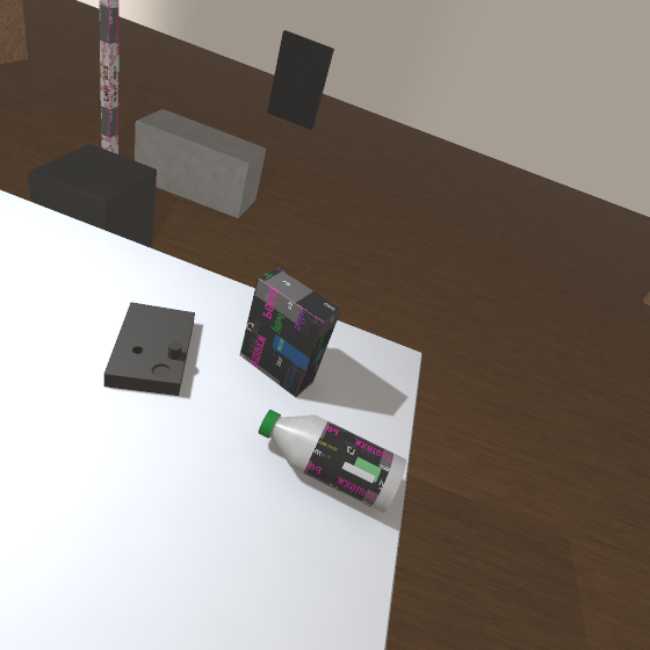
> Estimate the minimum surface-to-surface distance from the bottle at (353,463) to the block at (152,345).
approx. 11 cm
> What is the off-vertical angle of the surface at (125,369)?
approx. 89 deg
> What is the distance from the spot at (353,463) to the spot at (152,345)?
approx. 29 cm
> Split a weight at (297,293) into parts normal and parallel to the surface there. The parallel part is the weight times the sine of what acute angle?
approx. 0 deg
